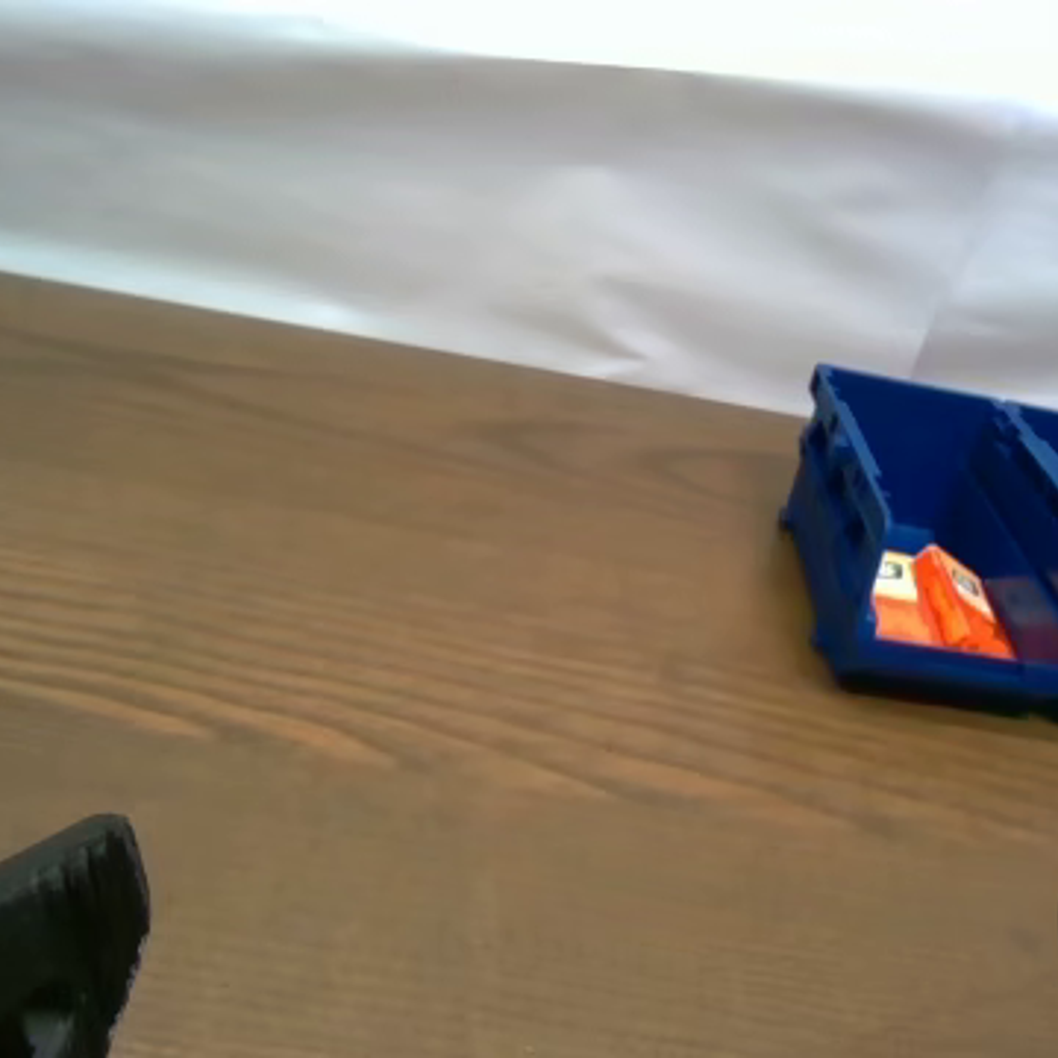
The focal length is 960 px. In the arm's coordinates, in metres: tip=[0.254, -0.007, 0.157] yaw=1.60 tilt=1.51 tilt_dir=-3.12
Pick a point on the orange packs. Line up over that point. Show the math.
Orange packs: pixel (944, 601)
Going straight down, the gripper lands: below the image
Offset right in the image ≈ 0.161 m
Offset up in the image ≈ 0.281 m
Image right, in the arm's axes = (cos(yaw), sin(yaw)) = (cos(1.60), sin(1.60)) = (-0.029, 1.000)
Image up, in the arm's axes = (-sin(yaw), cos(yaw)) = (-1.000, -0.029)
Move = offset right × image right + offset up × image up = 0.161 × (-0.029, 1.000) + 0.281 × (-1.000, -0.029) = (-0.286, 0.153) m
New position = tip + move = (0.254, -0.007) + (-0.286, 0.153) = (-0.032, 0.146) m
Length of the move = √((-0.286)² + 0.153²) = 0.324 m
Lined up before the move (within 0.02 m)? 0.324 ≥ 0.02, so no
